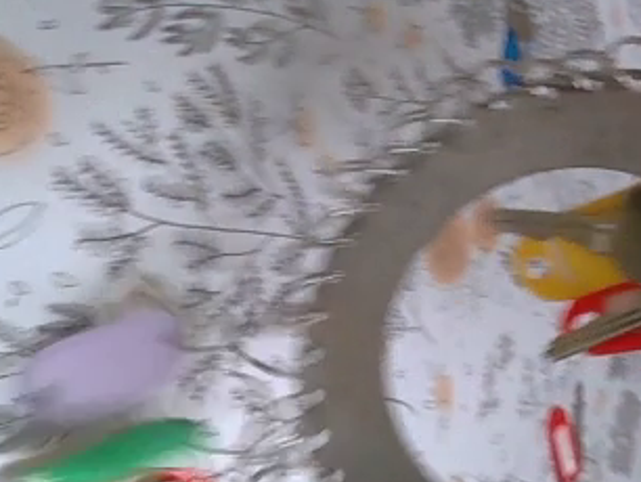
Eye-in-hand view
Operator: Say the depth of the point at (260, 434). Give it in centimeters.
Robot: 26.9 cm
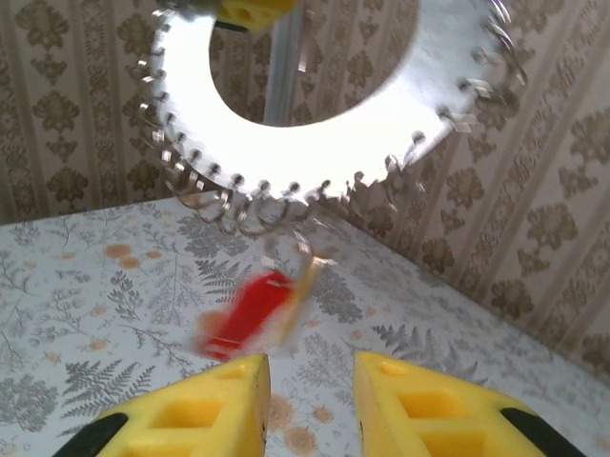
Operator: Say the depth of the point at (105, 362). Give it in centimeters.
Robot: 40.4 cm
